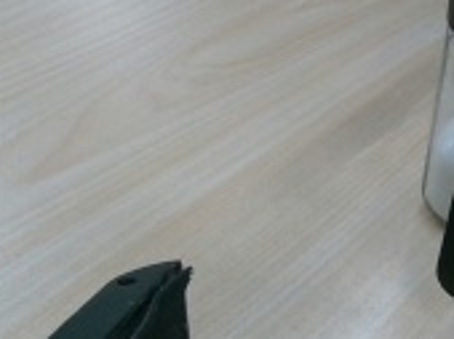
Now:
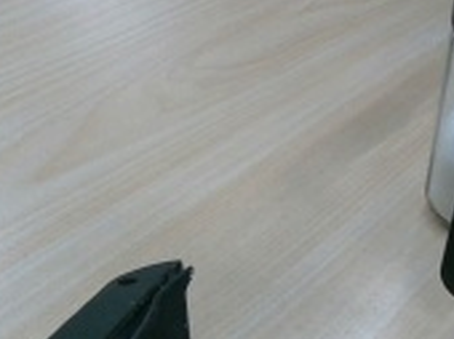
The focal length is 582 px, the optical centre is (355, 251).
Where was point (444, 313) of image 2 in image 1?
[441, 312]
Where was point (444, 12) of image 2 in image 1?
[440, 9]
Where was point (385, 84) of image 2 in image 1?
[382, 81]
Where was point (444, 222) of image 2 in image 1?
[440, 221]
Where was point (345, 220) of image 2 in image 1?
[341, 219]
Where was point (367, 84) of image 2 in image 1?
[363, 82]
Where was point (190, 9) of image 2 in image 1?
[186, 7]
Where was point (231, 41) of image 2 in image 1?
[226, 39]
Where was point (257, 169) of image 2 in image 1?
[253, 168]
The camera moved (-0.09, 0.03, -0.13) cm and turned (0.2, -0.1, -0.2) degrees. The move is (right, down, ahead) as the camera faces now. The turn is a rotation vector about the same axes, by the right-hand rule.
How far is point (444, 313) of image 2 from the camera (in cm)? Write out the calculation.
Same point in image 1: (441, 312)
Lens distortion: small
With the camera's turn undone = (441, 312) rotated by (-0.2, 0.1, 0.2) degrees = (442, 314)
Disparity in x = 442 - 444 = -2 px, too small to triangulate
Depth ≈ 17.5 cm
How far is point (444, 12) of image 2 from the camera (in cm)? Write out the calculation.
Same point in image 1: (440, 9)
Lens distortion: small
With the camera's turn undone = (440, 9) rotated by (-0.2, 0.1, 0.2) degrees = (442, 12)
Disparity in x = 442 - 444 = -2 px, too small to triangulate
Depth ≈ 30.3 cm
